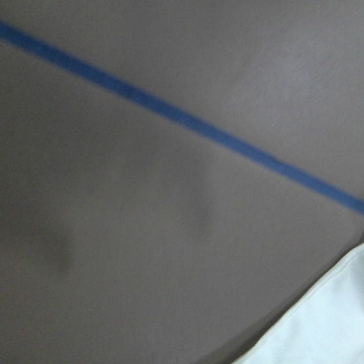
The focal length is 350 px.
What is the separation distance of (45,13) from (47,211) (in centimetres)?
10.4

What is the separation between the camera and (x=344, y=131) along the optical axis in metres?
0.234

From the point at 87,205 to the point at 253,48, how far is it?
0.440 feet

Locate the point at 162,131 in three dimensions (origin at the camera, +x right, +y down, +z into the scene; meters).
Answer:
(-0.011, -0.028, 0.198)

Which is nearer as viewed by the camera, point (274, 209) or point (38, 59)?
point (38, 59)

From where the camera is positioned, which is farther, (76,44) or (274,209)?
(274,209)

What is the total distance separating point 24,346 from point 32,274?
39 millimetres

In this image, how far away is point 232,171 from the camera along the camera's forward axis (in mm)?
208

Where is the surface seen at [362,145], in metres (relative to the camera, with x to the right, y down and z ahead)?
(0.125, -0.025, 0.239)

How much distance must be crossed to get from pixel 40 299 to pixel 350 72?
23.7cm

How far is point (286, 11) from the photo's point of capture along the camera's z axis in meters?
0.218

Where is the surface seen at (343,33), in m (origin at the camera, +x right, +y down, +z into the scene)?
(0.108, -0.099, 0.232)

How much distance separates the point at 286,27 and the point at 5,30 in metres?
0.161

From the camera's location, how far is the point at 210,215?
0.206 m

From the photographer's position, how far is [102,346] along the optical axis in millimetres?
197

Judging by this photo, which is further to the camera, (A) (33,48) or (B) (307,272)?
(B) (307,272)

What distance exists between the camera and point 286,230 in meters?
0.222

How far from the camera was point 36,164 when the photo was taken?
18.8 centimetres

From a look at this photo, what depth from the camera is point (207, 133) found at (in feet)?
0.668

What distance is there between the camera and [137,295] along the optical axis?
0.654 feet

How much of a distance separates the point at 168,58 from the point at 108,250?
112 mm
